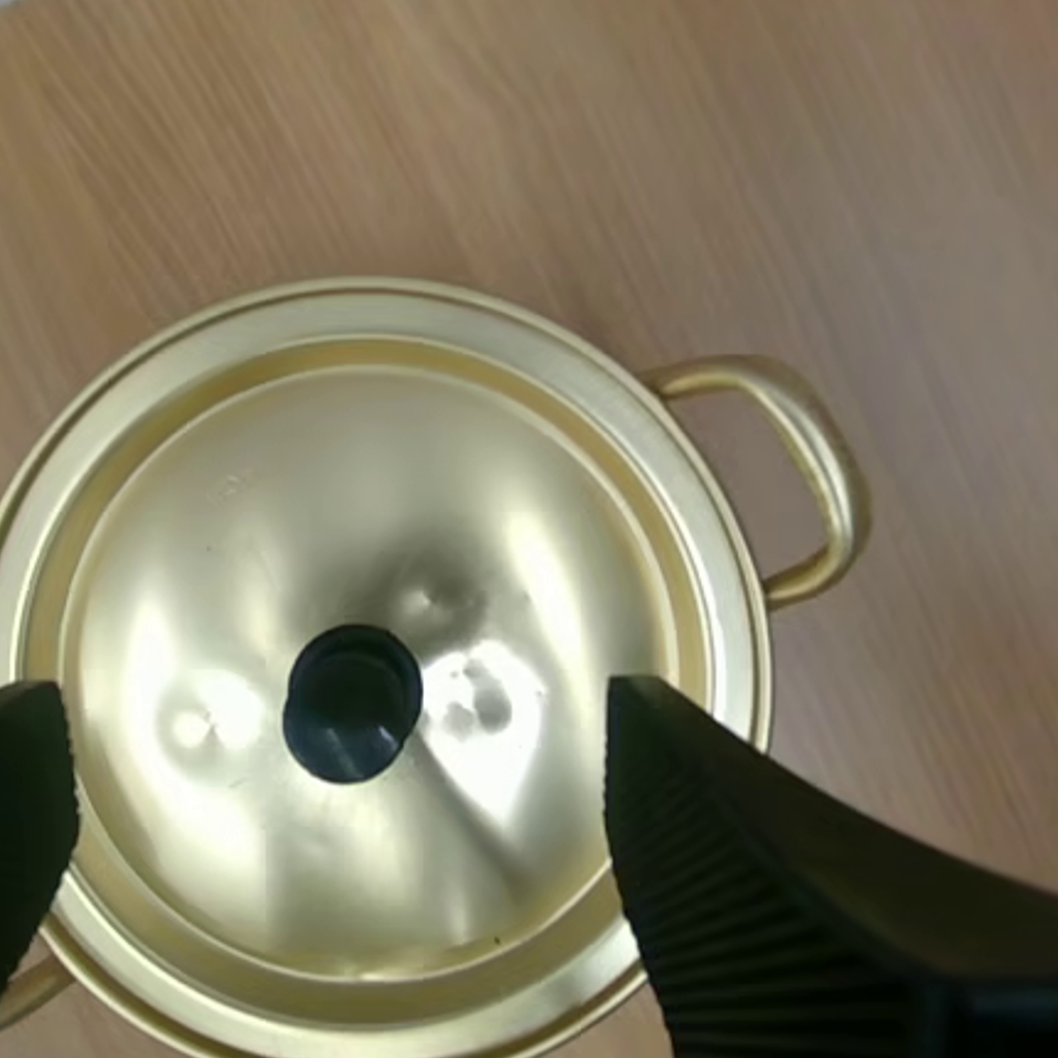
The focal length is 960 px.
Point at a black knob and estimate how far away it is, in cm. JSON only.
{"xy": [353, 702], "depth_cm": 16.6}
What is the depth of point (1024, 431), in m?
0.27
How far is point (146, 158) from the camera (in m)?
0.27
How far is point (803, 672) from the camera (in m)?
0.27
